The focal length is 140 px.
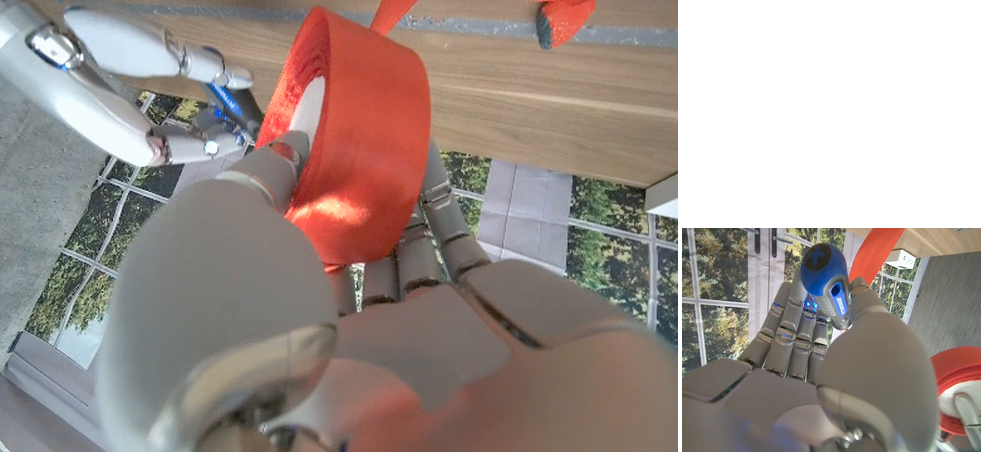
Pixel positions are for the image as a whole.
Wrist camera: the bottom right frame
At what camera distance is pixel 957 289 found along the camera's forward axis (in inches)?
61.75

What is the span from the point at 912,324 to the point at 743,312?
1983mm

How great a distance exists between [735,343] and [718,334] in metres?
0.049

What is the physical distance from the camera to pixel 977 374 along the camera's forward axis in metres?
0.155

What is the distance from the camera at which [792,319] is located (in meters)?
0.114

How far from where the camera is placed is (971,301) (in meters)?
1.498

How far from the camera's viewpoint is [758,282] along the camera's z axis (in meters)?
0.387

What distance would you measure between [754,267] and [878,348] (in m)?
0.438

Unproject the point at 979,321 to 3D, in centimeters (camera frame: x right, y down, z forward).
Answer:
(136.8, -15.5, 146.7)

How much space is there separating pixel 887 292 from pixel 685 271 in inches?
32.40

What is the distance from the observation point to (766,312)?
16.57 inches

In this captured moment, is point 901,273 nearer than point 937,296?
Yes

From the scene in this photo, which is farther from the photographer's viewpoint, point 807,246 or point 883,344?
point 807,246

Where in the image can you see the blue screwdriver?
(827, 281)

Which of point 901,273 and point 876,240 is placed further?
point 901,273

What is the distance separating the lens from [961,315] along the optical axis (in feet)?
5.098

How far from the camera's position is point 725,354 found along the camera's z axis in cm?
38.4

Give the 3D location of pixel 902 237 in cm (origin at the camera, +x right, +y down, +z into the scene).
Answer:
(25.4, -34.3, 54.7)
